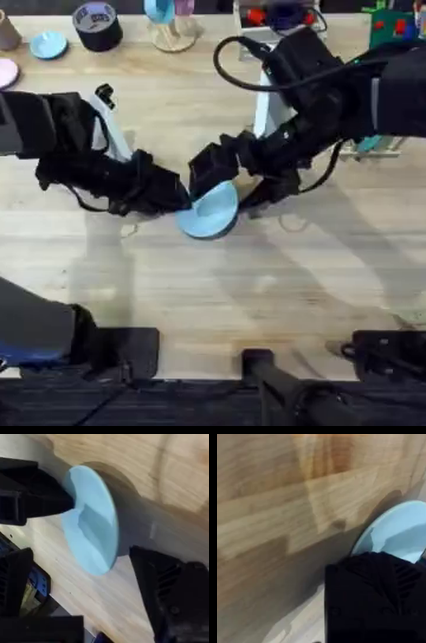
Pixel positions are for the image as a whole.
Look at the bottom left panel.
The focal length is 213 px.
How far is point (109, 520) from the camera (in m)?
0.183
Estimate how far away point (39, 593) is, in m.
0.462
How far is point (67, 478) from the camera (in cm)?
23.3
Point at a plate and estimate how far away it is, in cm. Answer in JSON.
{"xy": [96, 541], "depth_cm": 22.0}
